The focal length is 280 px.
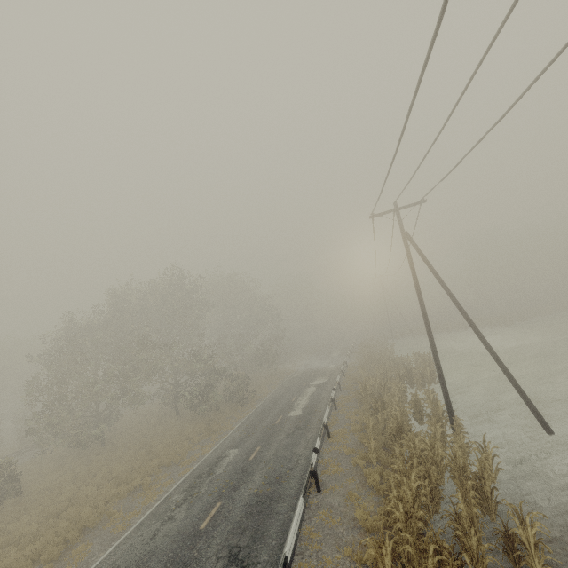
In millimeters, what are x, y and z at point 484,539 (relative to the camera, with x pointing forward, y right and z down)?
(8422, 5935, 7567)

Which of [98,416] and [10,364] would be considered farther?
[10,364]

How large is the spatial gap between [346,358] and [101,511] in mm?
31144

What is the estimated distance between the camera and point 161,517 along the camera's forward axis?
40.1 ft

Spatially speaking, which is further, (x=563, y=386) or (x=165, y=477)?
(x=563, y=386)

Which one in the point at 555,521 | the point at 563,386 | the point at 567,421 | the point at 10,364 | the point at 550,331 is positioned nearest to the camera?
the point at 555,521

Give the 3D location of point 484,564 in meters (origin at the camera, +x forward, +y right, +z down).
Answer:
(6.32, 4.45, 6.25)

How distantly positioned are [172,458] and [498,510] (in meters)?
17.5

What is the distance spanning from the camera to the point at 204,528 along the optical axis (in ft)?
35.4

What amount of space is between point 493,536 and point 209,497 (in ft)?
35.4

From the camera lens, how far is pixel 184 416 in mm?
28891

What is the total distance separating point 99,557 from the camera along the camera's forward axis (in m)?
10.8

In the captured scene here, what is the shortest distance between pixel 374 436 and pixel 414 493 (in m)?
7.09

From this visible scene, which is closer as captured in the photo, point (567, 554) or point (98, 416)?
point (567, 554)

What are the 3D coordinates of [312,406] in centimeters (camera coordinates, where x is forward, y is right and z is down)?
(2280, 232, 987)

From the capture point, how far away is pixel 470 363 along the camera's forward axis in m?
28.0

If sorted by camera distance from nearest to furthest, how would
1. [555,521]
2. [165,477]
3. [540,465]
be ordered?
[555,521] < [540,465] < [165,477]

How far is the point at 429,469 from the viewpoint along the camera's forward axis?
1027 cm

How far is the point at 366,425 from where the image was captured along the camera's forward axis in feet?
55.1

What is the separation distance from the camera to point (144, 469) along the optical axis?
674 inches
